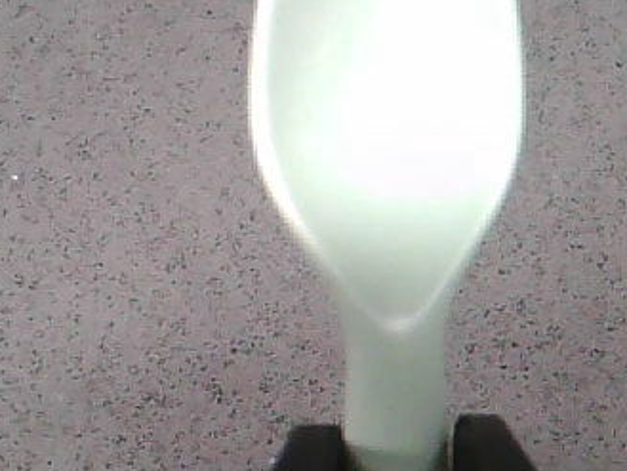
**Question:** If I drew a straight line from the spot at pixel 547,388 to the spoon at 385,117, how long would it be, in cm?
**Answer:** roughly 30.8 centimeters

**Question:** Please report the distance between the lens and the spoon at 385,117. Use cm.
**Answer:** roughly 10.9 centimeters

**Question:** quick q: the spot at pixel 403,439 under 5 centimeters from the cam? Answer yes or no.
**Answer:** no

**Question:** Please determine how far apart the spot at pixel 343,149 and the spot at pixel 403,439 are. Use cm.
**Answer:** roughly 3.5 centimeters

**Question:** Estimate the distance from the camera to the spot at pixel 212,79. Use cm.
**Answer:** roughly 46.3 centimeters

